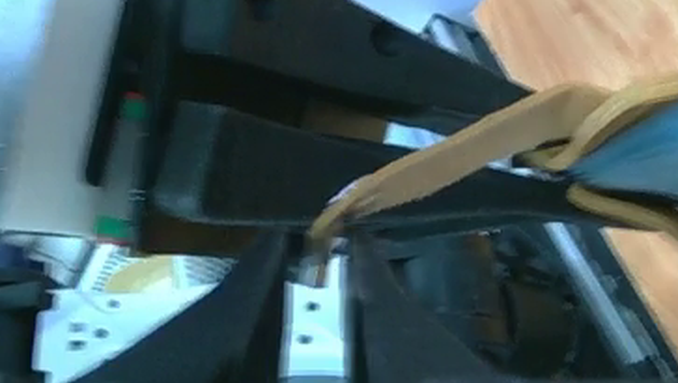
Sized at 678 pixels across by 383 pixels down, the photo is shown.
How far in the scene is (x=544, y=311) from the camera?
49.0cm

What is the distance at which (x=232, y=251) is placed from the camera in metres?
0.173

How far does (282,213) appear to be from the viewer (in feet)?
0.525

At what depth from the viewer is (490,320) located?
1.433 feet

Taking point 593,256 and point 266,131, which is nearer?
point 266,131

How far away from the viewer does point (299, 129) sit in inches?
6.71

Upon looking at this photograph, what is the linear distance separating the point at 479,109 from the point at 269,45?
51 mm

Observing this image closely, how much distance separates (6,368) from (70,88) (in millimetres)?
355

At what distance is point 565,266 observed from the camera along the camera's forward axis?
53.1 centimetres

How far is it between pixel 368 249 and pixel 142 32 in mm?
64

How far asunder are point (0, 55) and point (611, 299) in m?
0.462

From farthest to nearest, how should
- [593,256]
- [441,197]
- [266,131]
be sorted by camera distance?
[593,256] > [441,197] > [266,131]

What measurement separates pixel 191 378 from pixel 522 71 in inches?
22.11

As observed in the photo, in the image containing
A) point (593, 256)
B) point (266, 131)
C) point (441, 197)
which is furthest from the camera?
point (593, 256)

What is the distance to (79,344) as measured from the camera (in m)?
0.454

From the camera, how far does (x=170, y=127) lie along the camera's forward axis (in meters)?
0.150

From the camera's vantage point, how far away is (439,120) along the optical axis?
0.179m

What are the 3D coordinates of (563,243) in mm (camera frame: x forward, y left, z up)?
(539, -150, -34)

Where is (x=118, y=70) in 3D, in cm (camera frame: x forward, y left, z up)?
(15.5, 4.3, 2.4)

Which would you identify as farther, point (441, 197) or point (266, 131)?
point (441, 197)

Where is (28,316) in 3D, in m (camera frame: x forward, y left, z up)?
(0.461, 0.175, -0.070)

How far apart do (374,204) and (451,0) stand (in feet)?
1.891
